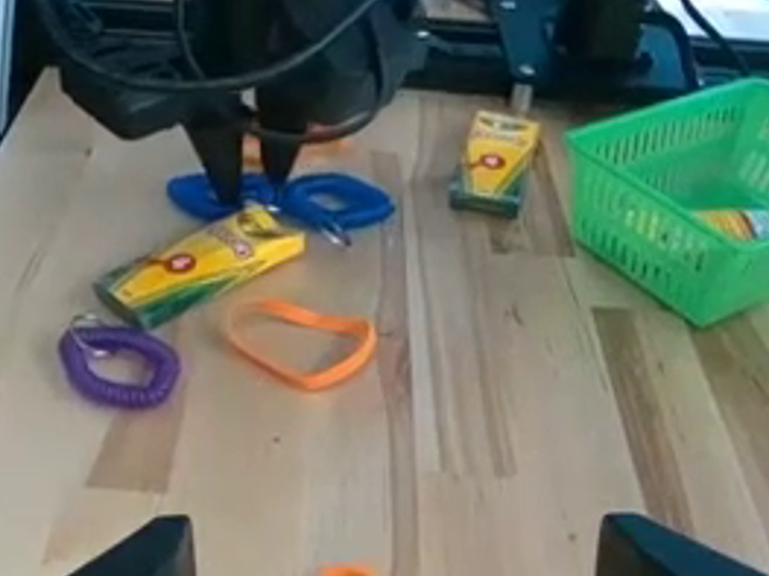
**Question:** If a report wrongly lists one of the purple coil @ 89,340 or the green basket @ 738,147 as the smaller, which one does it list? Return JSON.
**Answer:** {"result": "the green basket"}

**Question:** If a robot planned a grasp for the green basket @ 738,147 assuming it was the size of the purple coil, would it underestimate or overestimate the object's width? Return JSON.
**Answer:** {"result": "underestimate"}

**Question:** Moving the green basket @ 738,147 the least distance sideways to touch a side border, which border, left or right, would it touch? Return JSON.
**Answer:** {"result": "right"}

